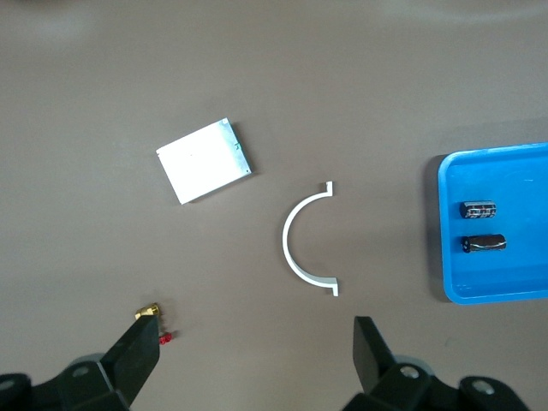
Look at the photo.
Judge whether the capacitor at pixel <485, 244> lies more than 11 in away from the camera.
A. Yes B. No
A.
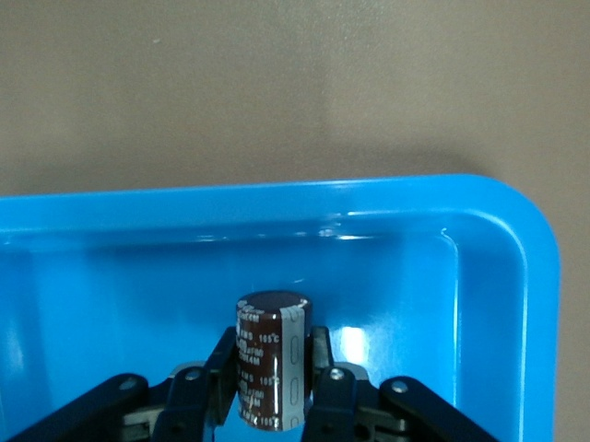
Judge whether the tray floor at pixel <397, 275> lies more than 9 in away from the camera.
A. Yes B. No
B.
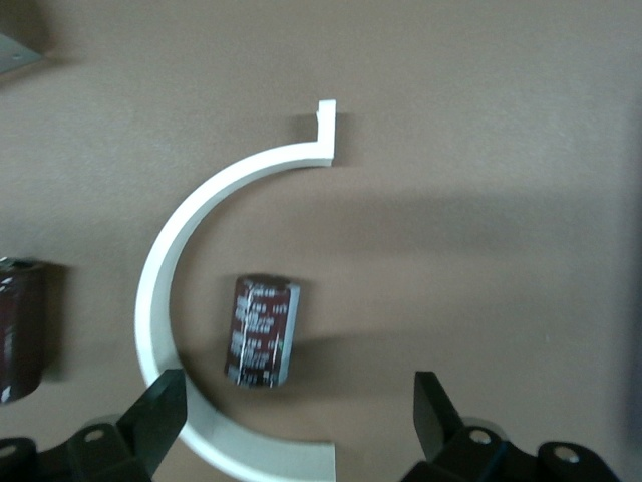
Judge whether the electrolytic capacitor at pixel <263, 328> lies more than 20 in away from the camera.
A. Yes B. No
B.
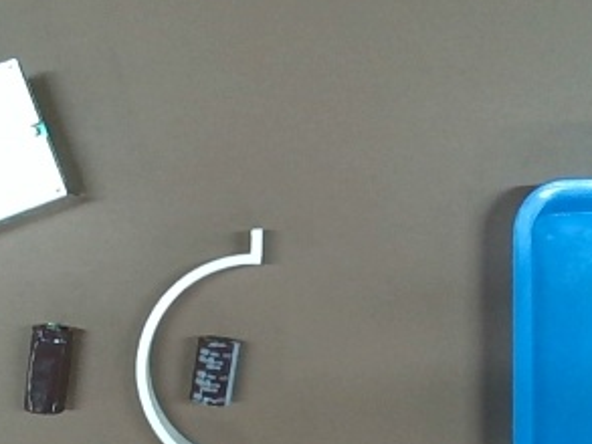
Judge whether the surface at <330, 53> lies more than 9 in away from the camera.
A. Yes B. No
A.
